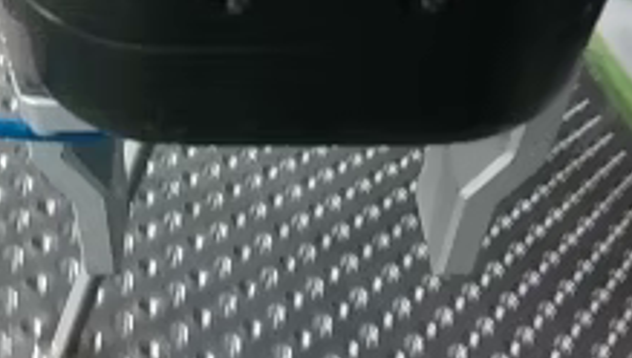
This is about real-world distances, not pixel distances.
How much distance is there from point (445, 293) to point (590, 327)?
0.248ft

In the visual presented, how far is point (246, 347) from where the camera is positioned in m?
0.31

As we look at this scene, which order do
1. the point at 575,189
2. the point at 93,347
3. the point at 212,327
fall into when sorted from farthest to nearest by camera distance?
the point at 575,189 → the point at 212,327 → the point at 93,347

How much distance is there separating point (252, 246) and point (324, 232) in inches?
1.64

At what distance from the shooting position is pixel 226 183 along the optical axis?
1.253 ft

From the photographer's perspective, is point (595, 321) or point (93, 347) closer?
point (93, 347)

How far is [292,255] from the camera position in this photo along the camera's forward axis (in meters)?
0.36

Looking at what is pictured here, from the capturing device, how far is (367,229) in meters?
0.40

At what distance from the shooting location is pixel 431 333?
0.37m

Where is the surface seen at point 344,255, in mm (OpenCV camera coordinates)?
(12, 33, 379)

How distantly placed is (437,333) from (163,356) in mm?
126

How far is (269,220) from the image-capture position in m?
0.38

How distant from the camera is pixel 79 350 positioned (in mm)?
276

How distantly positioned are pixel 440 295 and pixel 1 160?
0.633ft

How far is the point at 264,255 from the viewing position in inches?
13.97

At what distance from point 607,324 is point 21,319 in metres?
0.28

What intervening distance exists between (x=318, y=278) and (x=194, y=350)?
7.6 cm

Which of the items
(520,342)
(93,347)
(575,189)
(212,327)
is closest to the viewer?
(93,347)

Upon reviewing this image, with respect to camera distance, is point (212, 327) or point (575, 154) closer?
point (212, 327)

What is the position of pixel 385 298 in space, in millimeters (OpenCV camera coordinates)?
(28, 50, 368)

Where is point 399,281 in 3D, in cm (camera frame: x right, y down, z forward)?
(3.6, 4.4, 38.2)

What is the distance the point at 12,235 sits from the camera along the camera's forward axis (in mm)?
302
